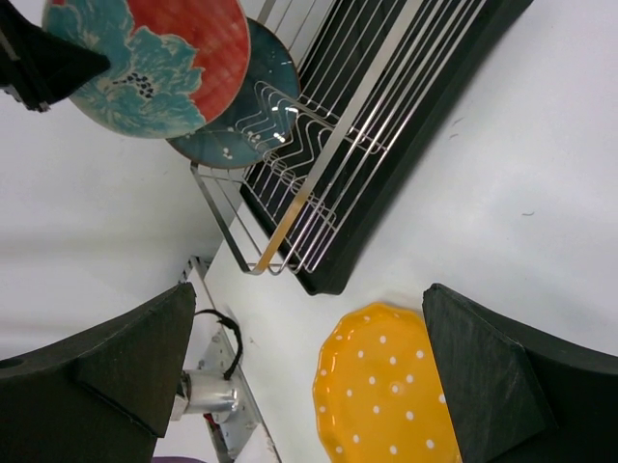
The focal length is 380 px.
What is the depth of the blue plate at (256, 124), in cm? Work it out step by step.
Physical span ≈ 20.1 cm
Edges: (210, 166), (287, 51)
Span in pixels = √((287 − 210)² + (166 − 51)²) = 138 px
Distance = focal length × physical span / span in pixels = 380 × 20.1 / 138 = 55.3 cm
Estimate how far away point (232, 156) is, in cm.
58.8
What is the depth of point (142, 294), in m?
0.882
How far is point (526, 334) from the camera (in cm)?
9.2
